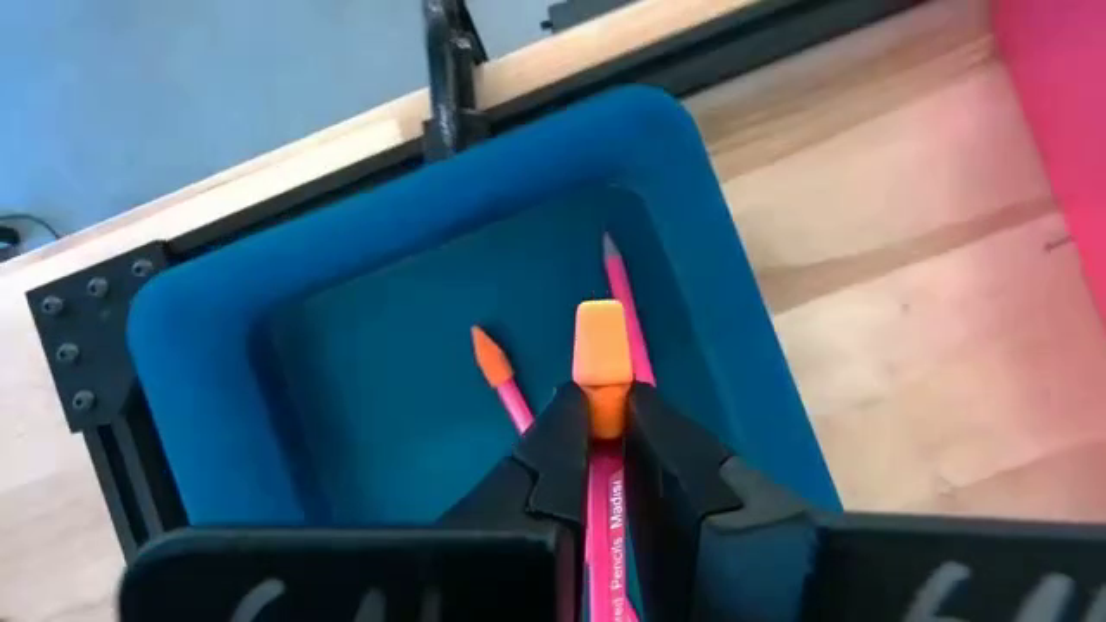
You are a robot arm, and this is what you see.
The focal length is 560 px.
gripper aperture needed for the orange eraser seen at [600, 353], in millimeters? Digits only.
10
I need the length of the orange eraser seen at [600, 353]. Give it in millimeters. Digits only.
25
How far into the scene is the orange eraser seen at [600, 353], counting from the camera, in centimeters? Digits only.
9.9
